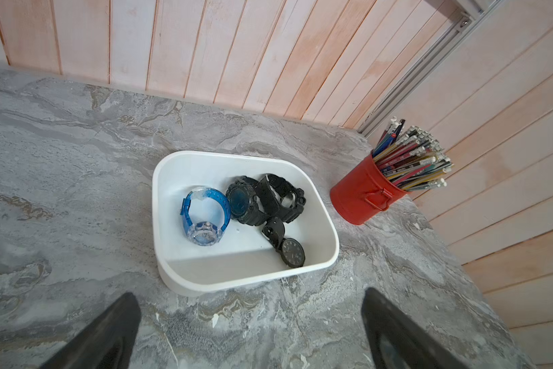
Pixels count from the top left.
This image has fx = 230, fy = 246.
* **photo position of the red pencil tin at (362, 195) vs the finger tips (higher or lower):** Higher.
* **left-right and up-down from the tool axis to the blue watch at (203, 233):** Left by 2 in; down by 4 in.
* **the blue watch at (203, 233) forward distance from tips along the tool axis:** 6 in.
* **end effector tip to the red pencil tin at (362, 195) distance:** 15 in.
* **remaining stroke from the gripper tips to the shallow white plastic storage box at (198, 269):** 5 in.
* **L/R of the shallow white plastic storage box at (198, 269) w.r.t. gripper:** Left.
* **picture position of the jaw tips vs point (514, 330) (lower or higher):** Higher.
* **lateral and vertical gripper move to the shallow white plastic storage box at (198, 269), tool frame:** Left by 2 in; down by 5 in.
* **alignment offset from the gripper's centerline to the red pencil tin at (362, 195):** Right by 8 in; down by 5 in.
